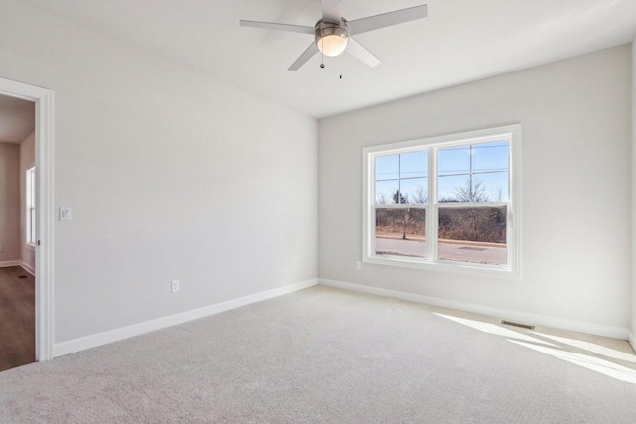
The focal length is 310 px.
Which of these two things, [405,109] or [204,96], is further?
[405,109]

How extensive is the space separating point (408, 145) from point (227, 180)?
8.07ft

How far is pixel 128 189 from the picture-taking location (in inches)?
120

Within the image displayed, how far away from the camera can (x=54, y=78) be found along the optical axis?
2.59m

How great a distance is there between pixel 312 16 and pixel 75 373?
328 cm

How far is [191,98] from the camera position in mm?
3514

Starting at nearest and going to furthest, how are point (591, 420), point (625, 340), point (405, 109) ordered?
point (591, 420), point (625, 340), point (405, 109)

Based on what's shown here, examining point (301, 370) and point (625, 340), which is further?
point (625, 340)

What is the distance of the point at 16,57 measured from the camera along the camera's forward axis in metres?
2.41

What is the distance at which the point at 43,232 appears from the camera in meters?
2.52

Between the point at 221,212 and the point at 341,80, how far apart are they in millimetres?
2147

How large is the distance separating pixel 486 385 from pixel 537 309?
1711mm

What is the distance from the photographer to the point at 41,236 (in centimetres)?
252

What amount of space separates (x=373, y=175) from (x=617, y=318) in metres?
3.13

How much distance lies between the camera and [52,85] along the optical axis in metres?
2.58

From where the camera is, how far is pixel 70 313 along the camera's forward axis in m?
2.67

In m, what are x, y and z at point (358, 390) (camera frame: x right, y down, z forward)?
(0.27, 1.21, 2.12)

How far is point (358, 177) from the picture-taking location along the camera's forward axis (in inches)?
191

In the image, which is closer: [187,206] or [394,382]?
[394,382]

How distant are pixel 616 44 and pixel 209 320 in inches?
193

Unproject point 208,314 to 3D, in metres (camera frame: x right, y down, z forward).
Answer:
(-1.28, 1.19, 3.67)

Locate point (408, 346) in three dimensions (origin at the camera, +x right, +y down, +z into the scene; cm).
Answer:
(82, 121, 284)

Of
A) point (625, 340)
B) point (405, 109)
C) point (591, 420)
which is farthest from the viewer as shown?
point (405, 109)
